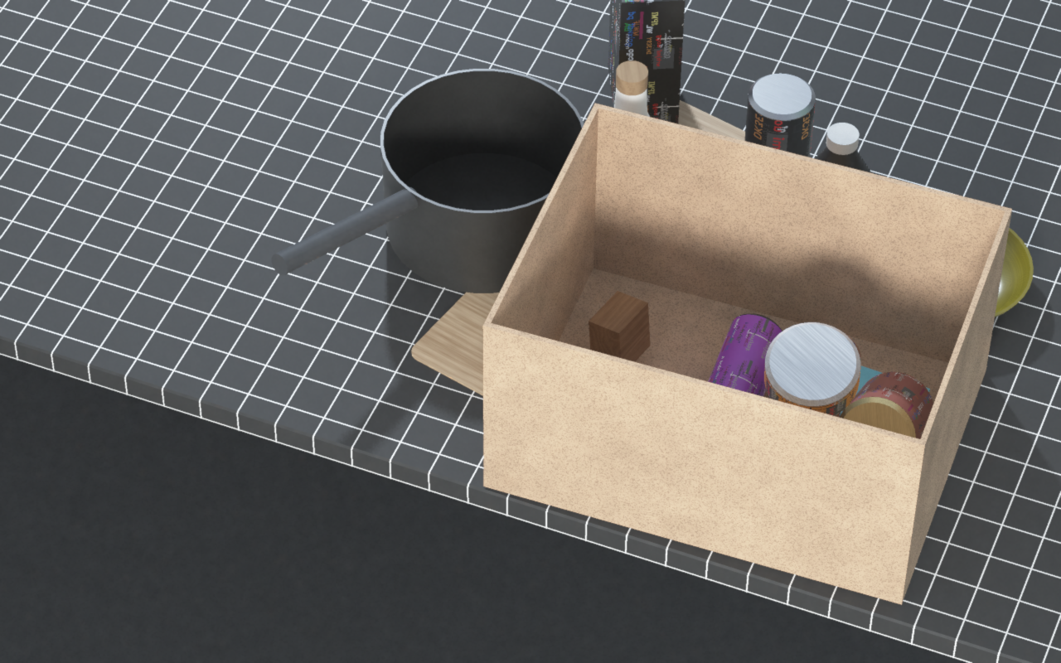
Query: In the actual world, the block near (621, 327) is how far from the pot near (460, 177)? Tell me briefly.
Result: approx 0.32 m
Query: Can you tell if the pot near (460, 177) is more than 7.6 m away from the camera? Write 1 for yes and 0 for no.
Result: 0
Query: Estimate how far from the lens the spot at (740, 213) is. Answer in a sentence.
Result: It's 3.15 m away.
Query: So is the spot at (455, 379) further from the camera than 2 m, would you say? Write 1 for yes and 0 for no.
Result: 1
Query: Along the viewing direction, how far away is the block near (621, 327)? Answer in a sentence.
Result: I'd say 3.12 m.
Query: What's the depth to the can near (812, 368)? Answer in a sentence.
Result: It's roughly 2.96 m from the lens.
